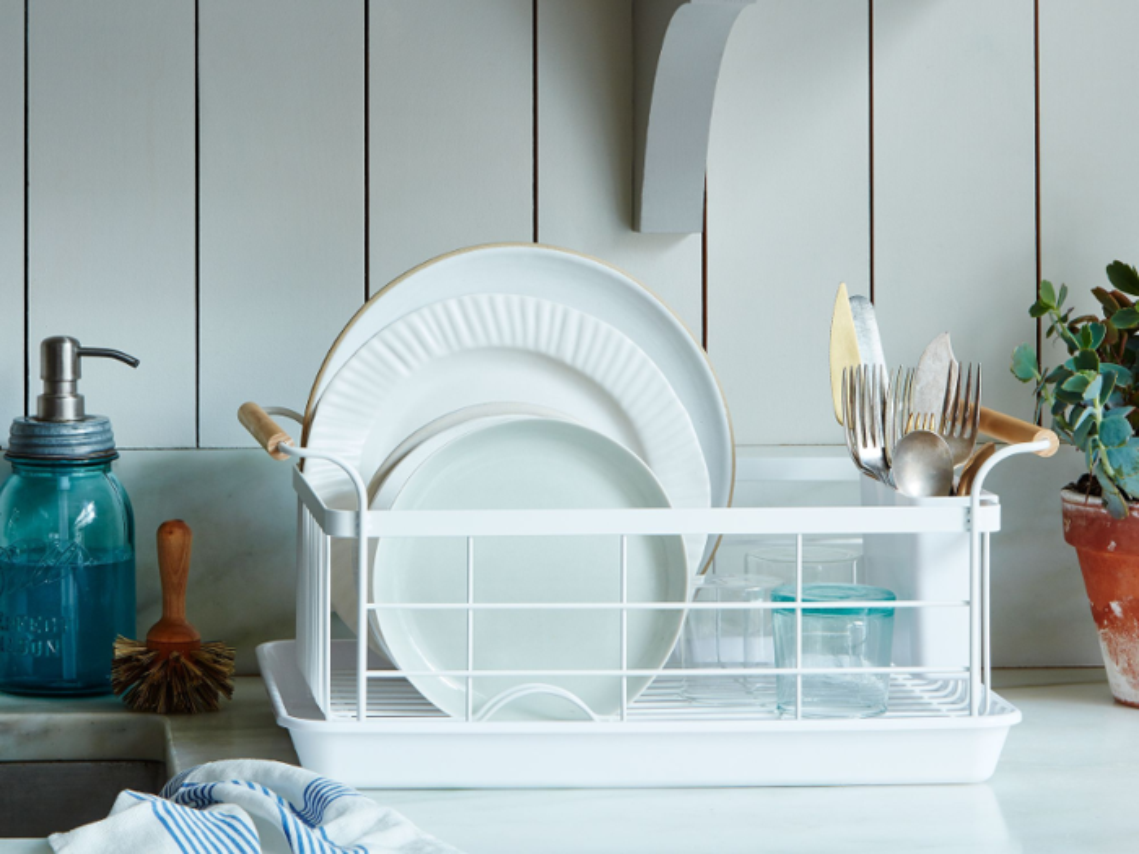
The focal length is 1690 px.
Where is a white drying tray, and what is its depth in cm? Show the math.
Location: (628, 745)
Edges: (277, 719), (999, 745)
Size in pixels = √((999 − 277)² + (745 − 719)²) = 722 px
Physical size ≈ 42.7 cm
Depth = focal length × physical size / size in pixels = 1690 × 42.7 / 722 = 99.9 cm
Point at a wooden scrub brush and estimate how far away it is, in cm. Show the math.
Location: (173, 646)
Edges: (171, 711), (174, 519)
Size in pixels = √((174 − 171)² + (711 − 519)²) = 192 px
Physical size ≈ 13.0 cm
Depth = focal length × physical size / size in pixels = 1690 × 13.0 / 192 = 114.4 cm
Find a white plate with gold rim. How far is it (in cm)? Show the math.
Location: (571, 293)
Edges: (389, 283), (715, 378)
Size in pixels = √((715 − 389)² + (378 − 283)²) = 340 px
Physical size ≈ 23.6 cm
Depth = focal length × physical size / size in pixels = 1690 × 23.6 / 340 = 117.3 cm
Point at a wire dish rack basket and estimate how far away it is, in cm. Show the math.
Location: (653, 723)
Edges: (262, 657), (985, 657)
Size in pixels = 985 − 262 = 723 px
Physical size ≈ 42.7 cm
Depth = focal length × physical size / size in pixels = 1690 × 42.7 / 723 = 99.8 cm
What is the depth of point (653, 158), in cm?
123.1
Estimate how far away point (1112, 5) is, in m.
1.31
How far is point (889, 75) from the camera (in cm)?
129.8
